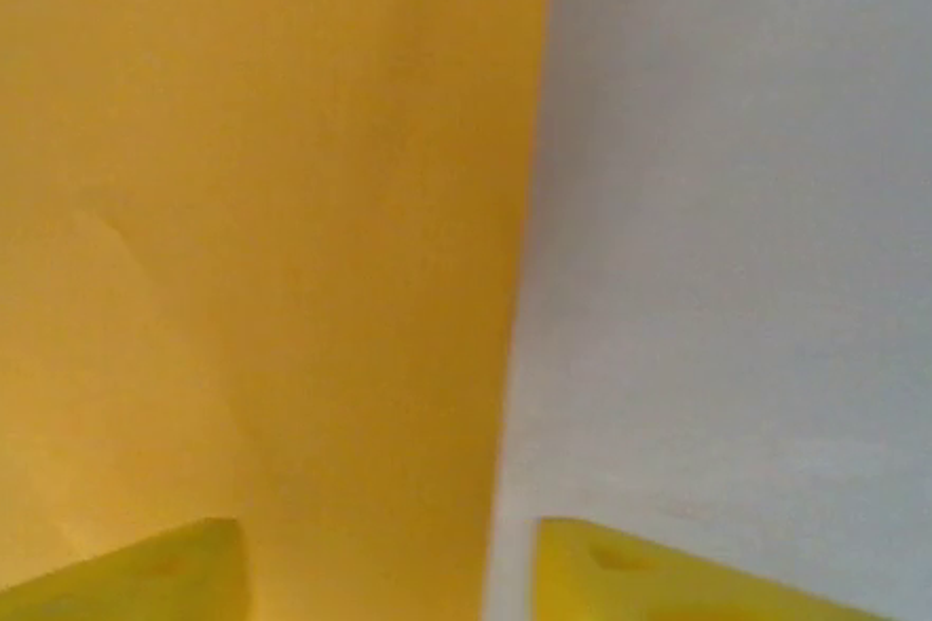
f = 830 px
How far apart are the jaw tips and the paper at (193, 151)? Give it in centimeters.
6.2 cm

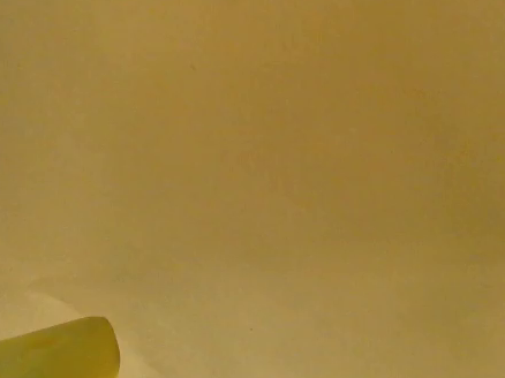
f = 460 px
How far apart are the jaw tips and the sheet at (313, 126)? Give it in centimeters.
4.5 cm

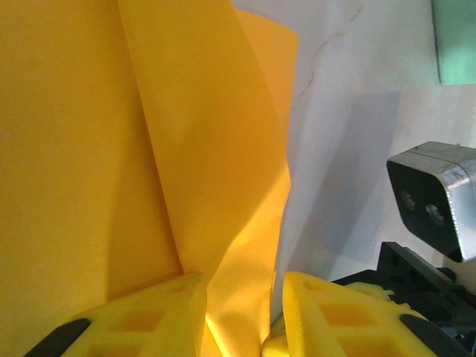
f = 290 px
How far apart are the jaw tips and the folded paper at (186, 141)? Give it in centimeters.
4.9 cm

